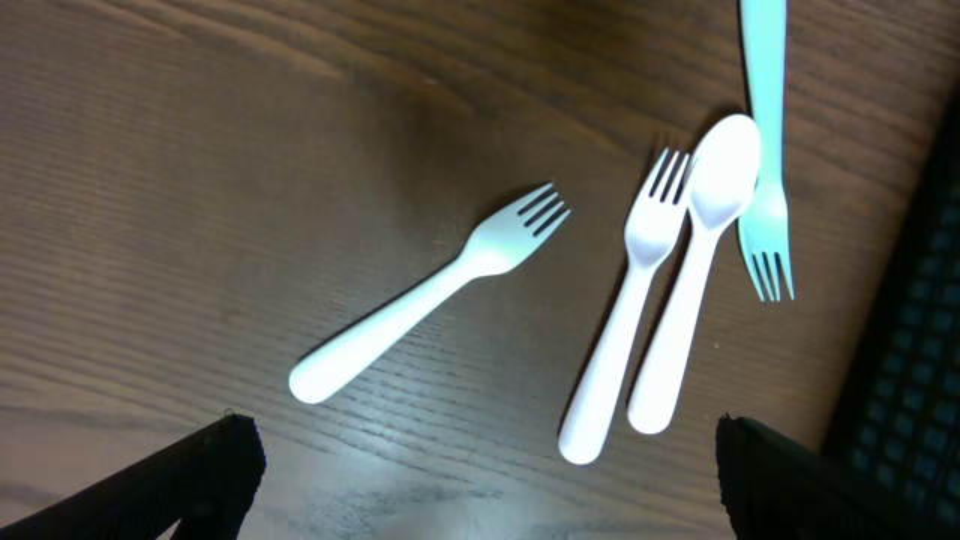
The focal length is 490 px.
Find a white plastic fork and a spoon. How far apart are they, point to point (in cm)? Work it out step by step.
White plastic fork: at (515, 231), depth ~ 22.9 cm
Spoon: at (725, 159), depth ~ 23.1 cm
Offset across the image ~ 10.6 cm
Depth offset = 23.1 - 22.9 = 0.2 cm
Straight-line distance = sqrt(offset across the image**2 + depth offset**2) = sqrt(10.6**2 + 0.2**2) = 10.6 cm
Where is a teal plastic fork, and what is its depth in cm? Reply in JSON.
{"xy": [765, 222], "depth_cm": 23.9}
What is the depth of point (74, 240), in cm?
22.7
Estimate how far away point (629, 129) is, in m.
0.235
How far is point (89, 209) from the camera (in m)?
0.226
